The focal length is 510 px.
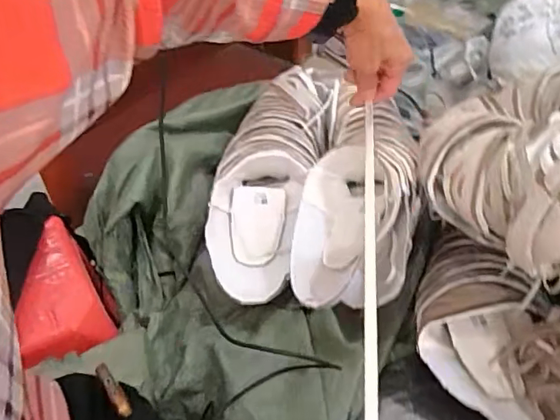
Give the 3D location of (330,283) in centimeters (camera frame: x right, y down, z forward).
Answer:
(6.7, 9.7, 67.2)

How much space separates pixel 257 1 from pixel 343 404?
20.49 inches

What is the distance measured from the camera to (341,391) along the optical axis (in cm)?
67.7

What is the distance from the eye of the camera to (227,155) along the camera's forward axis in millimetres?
826

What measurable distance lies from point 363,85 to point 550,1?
1.041 m

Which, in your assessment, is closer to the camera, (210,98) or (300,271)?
(300,271)

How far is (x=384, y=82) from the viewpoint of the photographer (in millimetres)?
524

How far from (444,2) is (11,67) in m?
1.955

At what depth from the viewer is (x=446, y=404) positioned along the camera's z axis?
0.659 metres

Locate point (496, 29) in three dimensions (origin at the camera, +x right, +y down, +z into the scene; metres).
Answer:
(0.579, -0.482, 1.358)

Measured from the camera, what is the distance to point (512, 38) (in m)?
1.299

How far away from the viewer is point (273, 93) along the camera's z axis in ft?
3.089

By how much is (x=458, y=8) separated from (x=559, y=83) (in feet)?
4.146

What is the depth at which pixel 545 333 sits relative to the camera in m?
0.633

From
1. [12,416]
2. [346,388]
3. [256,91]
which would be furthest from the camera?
[256,91]

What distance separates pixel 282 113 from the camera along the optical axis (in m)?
0.904

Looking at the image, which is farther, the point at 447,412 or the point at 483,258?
the point at 483,258

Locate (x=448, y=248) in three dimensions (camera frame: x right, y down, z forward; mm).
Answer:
(263, 61, 796)

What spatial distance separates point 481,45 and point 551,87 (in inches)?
23.79

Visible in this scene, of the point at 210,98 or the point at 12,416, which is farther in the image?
the point at 210,98

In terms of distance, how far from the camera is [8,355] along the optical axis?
0.205m

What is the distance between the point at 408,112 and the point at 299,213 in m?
0.521

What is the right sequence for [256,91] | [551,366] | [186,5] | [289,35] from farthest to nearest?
[256,91]
[551,366]
[289,35]
[186,5]
